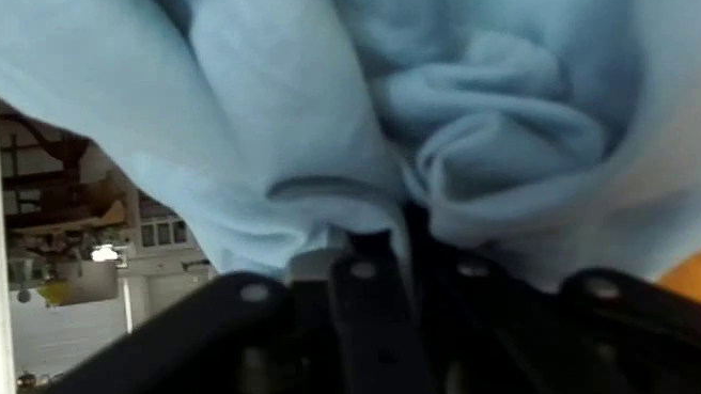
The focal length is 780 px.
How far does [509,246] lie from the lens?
152 mm

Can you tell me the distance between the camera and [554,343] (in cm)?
10.6

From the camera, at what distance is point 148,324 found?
4.36 inches

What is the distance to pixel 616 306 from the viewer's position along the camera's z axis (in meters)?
0.123

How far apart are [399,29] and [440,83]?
12 millimetres

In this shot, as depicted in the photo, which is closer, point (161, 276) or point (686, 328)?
point (686, 328)

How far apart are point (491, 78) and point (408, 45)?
0.051ft

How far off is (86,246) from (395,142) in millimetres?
4870

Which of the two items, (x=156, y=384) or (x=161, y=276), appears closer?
(x=156, y=384)

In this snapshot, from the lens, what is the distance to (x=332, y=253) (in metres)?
0.143

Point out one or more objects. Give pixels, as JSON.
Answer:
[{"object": "bunched blue cloth", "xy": [287, 24]}]

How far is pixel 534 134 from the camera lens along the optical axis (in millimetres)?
143

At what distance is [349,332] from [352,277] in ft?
0.073

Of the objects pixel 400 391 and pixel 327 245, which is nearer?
pixel 400 391

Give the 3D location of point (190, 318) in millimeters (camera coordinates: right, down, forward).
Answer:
(-23, 17, 111)

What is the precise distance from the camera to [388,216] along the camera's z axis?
149mm

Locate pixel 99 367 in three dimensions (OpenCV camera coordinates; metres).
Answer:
(-0.032, 0.022, 0.100)

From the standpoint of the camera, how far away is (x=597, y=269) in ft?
0.430
